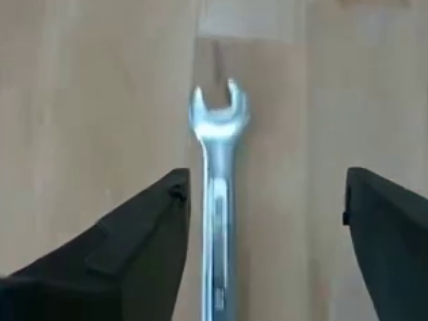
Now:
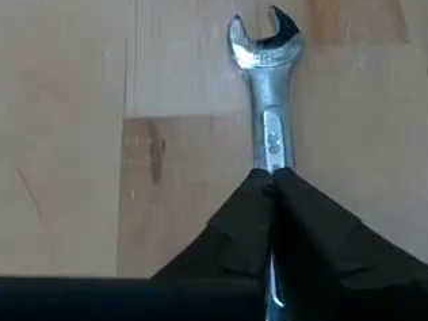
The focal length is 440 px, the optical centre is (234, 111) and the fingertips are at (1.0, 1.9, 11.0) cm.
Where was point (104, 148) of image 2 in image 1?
[181, 56]
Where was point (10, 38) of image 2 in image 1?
out of view
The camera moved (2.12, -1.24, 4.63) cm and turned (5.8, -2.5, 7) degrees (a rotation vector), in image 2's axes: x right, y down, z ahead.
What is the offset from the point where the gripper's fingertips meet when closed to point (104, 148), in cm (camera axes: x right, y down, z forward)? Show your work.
Same point in image 1: (181, 56)
Lens distortion: small
Without the rotation = (181, 56) rotated by (-5.8, 2.5, -7) degrees = (197, 106)
Disparity in x = 197 - 104 = 93 px
Pixels from centre = 197 - 234 = -37 px
Depth = (focal length * move right - pixels from centre * move ahead) / disparity = (440 * 2.12 - (-37) * 4.63) / 93 = (932.8 - (-171.31)) / 93 = 1104.11 / 93 = 11.9 cm
Right of the camera = (x - centre x) * depth / focal length = (104 - 234) * 11.9 / 440 = -3.5 cm
Down from the camera = (y - centre y) * depth / focal length = (148 - 111) * 11.9 / 440 = 1.0 cm
From the fingertips = (right, down, depth) - fingertips = (-3.5, 1.0, 11.9) - (1.0, 1.9, 11.0) = (-4.5, -0.9, 0.9) cm
Is that point where the fingertips would close? maybe
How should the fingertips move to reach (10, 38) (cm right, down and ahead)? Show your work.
Same point in image 1: out of view, so can't triangulate
Depth: about 13.2 cm
Right of the camera = (x - centre x) * depth / focal length = (10 - 234) * 13.2 / 440 = -6.7 cm
Down from the camera = (y - centre y) * depth / focal length = (38 - 111) * 13.2 / 440 = -2.2 cm
From the fingertips = (right, down, depth) - fingertips = (-6.7, -2.2, 13.2) - (1.0, 1.9, 11.0) = (-7.7, -4.1, 2.2) cm
Is that point where the fingertips would close? no
